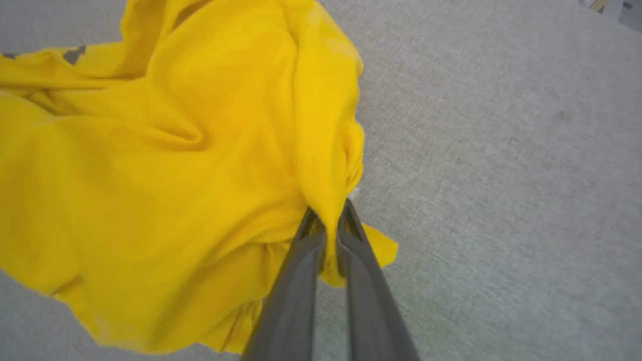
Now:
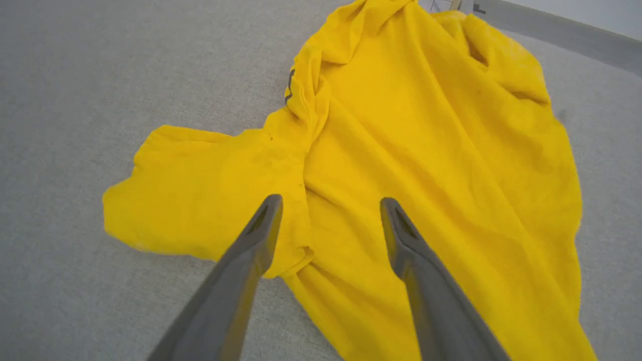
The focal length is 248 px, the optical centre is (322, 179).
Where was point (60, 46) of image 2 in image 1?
[89, 11]
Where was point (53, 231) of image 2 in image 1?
[68, 327]
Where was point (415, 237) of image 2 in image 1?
on the gripper
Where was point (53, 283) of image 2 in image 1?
out of view
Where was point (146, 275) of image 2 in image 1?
out of view
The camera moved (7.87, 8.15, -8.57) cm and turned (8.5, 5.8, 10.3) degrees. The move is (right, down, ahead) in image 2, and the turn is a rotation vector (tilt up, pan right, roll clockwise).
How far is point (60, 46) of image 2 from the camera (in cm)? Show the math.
Same point in image 1: (89, 11)
Lens distortion: too large to triangulate
Depth by eye ≈ 25.6 cm
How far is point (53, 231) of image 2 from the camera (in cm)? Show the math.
Same point in image 1: (68, 327)
Lens distortion: too large to triangulate
Depth by eye ≈ 18.3 cm
